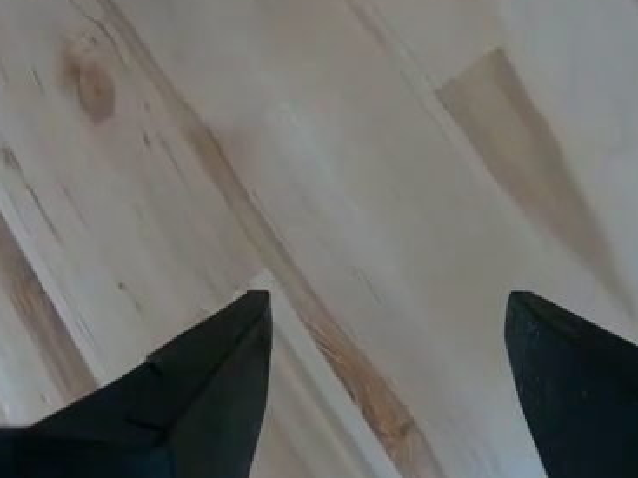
Depth of the surface at (x=305, y=115) from the viewer? I need it in millimetres. Tell me briefly. Somewhere near 232 mm.
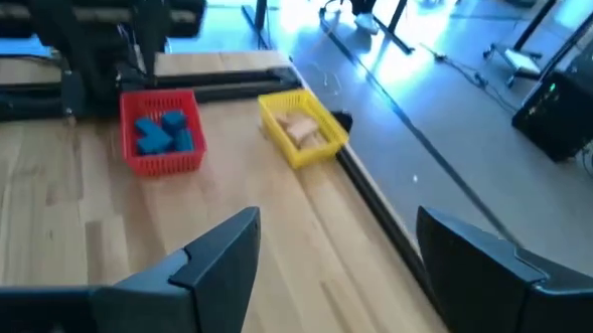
Depth of the surface at (x=471, y=287) from the viewer? I need it in millimetres. Tell me briefly. Somewhere near 74 mm.
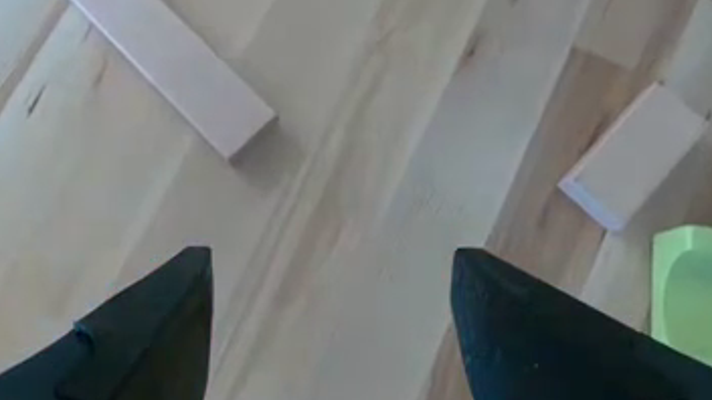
Depth of the surface at (x=587, y=184) from the viewer? I need it in millimetres. Tell me briefly. Somewhere near 286 mm.
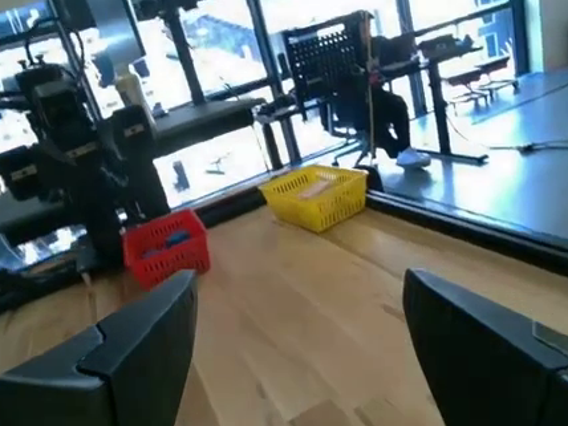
Depth of the surface at (x=373, y=49) from the viewer? I need it in millimetres. Tell me briefly. Somewhere near 2867 mm.
